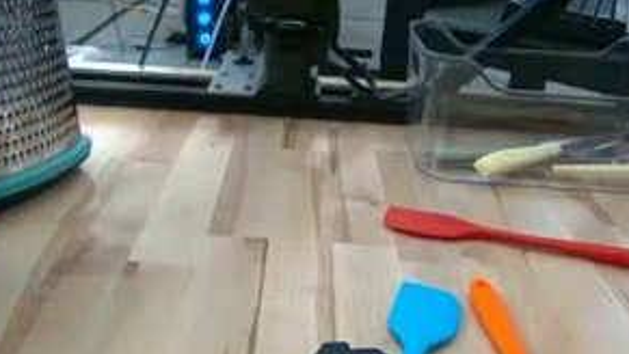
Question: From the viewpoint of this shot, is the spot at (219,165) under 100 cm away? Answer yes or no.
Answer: yes

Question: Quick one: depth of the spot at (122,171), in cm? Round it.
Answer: Roughly 56 cm.

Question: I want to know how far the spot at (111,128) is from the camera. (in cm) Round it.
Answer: Around 65 cm.

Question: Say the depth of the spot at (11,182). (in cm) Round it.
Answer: It's about 48 cm away.

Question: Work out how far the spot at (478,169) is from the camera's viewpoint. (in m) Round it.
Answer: Somewhere near 0.58 m.

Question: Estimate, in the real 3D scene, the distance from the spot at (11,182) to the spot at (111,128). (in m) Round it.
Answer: Straight line: 0.17 m.

